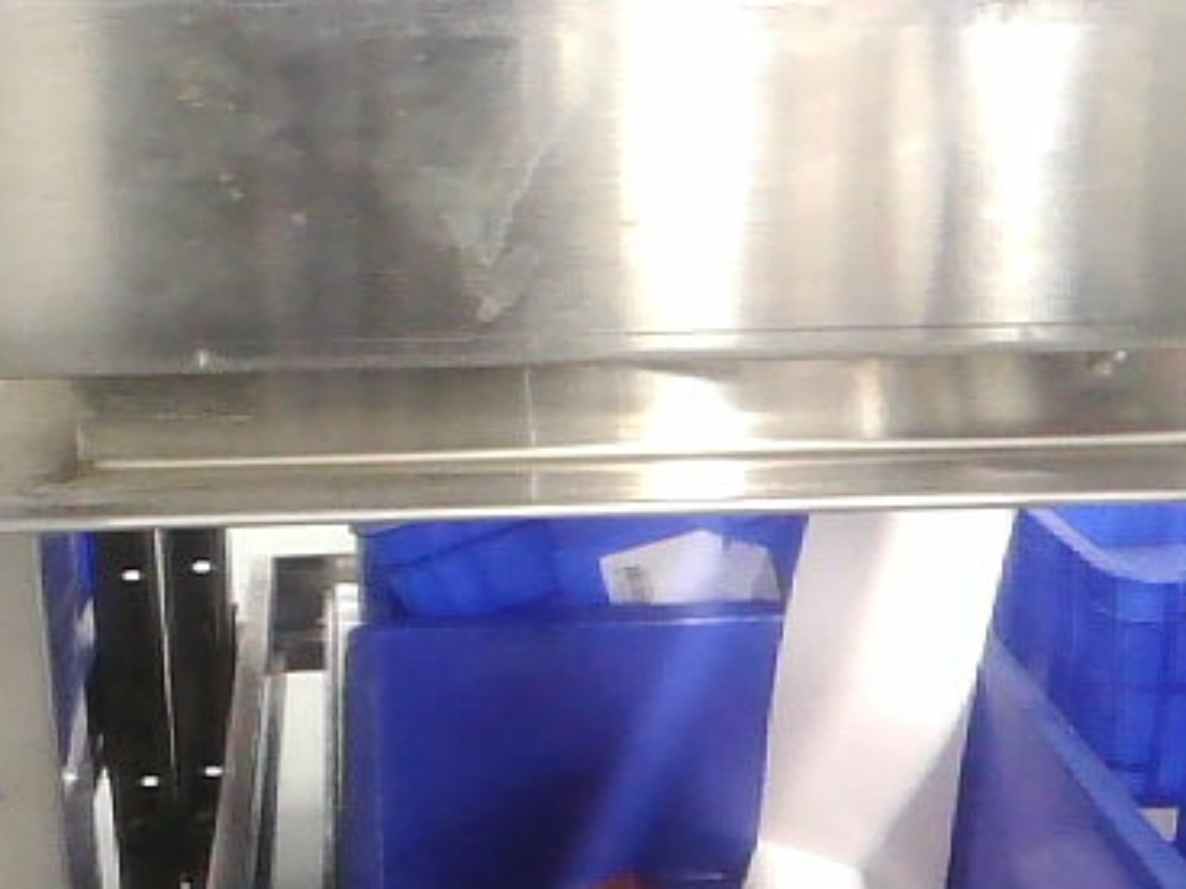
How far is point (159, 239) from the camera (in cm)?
28.3
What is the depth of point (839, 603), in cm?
88.2
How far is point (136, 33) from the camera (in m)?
0.275
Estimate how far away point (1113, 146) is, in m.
0.284
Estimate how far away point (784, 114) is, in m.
0.280
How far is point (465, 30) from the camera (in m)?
0.276
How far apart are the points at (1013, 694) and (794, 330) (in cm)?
60.8
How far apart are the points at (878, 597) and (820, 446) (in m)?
0.588
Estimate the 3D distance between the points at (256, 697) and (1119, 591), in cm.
58.9
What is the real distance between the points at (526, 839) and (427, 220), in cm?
71.5
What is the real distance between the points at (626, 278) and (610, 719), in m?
0.666
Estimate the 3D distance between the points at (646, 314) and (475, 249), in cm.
3.4
